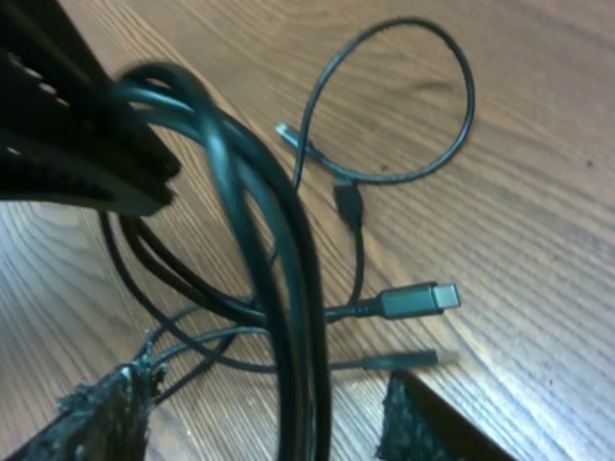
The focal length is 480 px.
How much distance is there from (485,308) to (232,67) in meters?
0.289

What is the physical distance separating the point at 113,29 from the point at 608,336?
518 mm

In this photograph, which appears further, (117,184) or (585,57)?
(585,57)

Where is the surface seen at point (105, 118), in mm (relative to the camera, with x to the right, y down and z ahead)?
(-53, -30, 121)

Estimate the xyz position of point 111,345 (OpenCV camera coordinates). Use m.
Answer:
(-0.134, 0.078, 0.316)

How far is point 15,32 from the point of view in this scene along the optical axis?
104 millimetres

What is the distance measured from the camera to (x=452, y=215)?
0.977 ft

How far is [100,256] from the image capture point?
355 mm

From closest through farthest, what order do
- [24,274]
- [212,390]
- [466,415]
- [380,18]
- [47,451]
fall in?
1. [47,451]
2. [466,415]
3. [212,390]
4. [24,274]
5. [380,18]

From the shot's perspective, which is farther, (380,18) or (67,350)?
(380,18)

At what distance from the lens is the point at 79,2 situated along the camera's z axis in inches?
21.54

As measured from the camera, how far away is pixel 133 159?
0.435ft

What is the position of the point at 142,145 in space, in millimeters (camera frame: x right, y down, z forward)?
(-48, -25, 134)

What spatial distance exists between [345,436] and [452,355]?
0.072m

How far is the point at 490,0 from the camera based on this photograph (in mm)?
371

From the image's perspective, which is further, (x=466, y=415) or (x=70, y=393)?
(x=70, y=393)

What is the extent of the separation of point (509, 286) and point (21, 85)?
252 millimetres

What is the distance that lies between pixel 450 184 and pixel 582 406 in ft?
0.457

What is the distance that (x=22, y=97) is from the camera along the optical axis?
0.331ft

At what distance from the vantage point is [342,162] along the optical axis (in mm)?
337

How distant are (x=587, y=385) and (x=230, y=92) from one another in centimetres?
32.3

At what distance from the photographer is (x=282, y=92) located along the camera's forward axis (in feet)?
1.261

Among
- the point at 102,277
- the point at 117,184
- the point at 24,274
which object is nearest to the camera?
the point at 117,184
